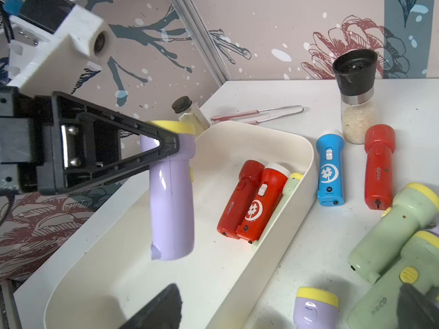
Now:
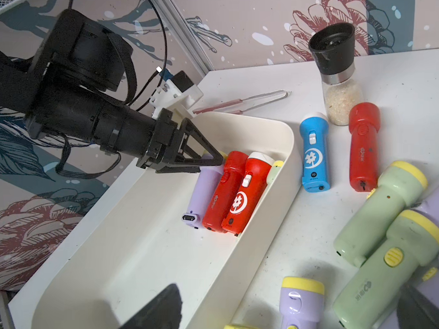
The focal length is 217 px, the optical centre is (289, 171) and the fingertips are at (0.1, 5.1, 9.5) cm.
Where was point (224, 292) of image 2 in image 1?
[239, 297]
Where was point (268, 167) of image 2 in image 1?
[285, 178]
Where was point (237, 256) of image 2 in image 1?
[253, 263]
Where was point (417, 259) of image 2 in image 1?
[432, 279]
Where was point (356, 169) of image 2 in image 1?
[372, 187]
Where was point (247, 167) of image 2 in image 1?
[264, 177]
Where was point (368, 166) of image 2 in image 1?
[384, 185]
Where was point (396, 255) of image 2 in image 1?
[412, 274]
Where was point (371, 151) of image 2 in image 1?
[386, 171]
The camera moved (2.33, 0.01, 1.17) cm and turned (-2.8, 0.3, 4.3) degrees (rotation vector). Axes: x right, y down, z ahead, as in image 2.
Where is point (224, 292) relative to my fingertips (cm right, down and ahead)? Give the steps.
In image 1: (239, 297)
Lens distortion: small
Corrected for the turn = (239, 297) rotated by (2.8, -0.3, -4.3) degrees = (248, 287)
Shift in x = 248 − 224 = 24 px
Pixels from centre = 248 − 289 = -41 px
Depth = (focal length × move right − pixels from centre × move ahead) ÷ shift = (217 × 2.33 − (-41) × 1.17) ÷ 24 = (505.61 − (-47.97)) ÷ 24 = 553.58 ÷ 24 = 23.1 cm
Right of the camera ≈ -6.9 cm
Down from the camera ≈ 12.0 cm
Offset = (right, down, depth) − fingertips = (-6.9, 12.0, 23.1) − (0.1, 5.1, 9.5) = (-7.0, 6.9, 13.6) cm
Between the fingers? no
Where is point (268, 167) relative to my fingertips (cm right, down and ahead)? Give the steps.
In image 1: (285, 178)
Lens distortion: small
Corrected for the turn = (285, 178) rotated by (2.8, -0.3, -4.3) degrees = (284, 168)
Shift in x = 284 − 268 = 16 px
Pixels from centre = 284 − 289 = -5 px
Depth = (focal length × move right − pixels from centre × move ahead) ÷ shift = (217 × 2.33 − (-5) × 1.17) ÷ 16 = (505.61 − (-5.85)) ÷ 16 = 511.46 ÷ 16 = 32.0 cm
Right of the camera = (x − centre x) × depth ÷ focal length = (268 − 289) × 32.0 ÷ 217 = -3.1 cm
Down from the camera = (y − centre y) × depth ÷ focal length = (167 − 171) × 32.0 ÷ 217 = -0.6 cm
Offset = (right, down, depth) − fingertips = (-3.1, -0.6, 32.0) − (0.1, 5.1, 9.5) = (-3.2, -5.7, 22.5) cm
Between the fingers? no
